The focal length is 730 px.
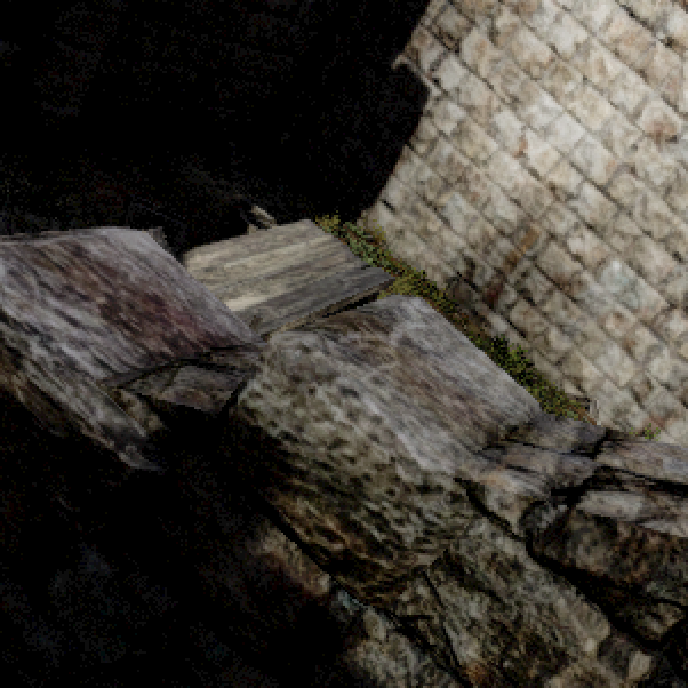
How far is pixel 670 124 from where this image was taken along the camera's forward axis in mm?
9550

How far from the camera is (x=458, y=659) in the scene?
1.92 metres

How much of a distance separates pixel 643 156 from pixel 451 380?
891 centimetres

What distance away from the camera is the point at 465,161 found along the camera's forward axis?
1107cm

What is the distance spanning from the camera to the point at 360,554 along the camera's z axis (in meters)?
1.94

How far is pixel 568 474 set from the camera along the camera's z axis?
6.15 feet

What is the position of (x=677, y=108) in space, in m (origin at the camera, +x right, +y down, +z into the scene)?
(4.48, -3.17, 9.48)

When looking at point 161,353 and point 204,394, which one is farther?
point 161,353

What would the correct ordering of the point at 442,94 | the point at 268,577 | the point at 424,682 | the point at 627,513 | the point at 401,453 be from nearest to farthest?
the point at 627,513 → the point at 401,453 → the point at 424,682 → the point at 268,577 → the point at 442,94

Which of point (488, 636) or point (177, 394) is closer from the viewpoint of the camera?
point (488, 636)

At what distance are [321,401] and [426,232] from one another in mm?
9977

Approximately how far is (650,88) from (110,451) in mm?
9554

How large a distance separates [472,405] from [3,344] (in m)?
1.36

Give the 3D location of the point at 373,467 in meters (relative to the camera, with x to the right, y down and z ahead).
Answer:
(0.08, 0.32, 1.87)

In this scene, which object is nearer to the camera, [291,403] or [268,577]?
[291,403]

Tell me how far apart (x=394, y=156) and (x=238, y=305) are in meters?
5.55

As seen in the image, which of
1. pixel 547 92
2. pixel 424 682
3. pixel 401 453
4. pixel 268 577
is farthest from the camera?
pixel 547 92

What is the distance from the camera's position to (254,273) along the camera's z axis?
7.47m

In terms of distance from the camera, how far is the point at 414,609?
1.95 metres

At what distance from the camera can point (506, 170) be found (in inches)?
424

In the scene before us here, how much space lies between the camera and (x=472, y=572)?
1.84 m

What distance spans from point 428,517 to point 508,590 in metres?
0.29

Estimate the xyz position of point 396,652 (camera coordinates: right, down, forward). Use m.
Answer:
(0.15, 0.87, 2.01)
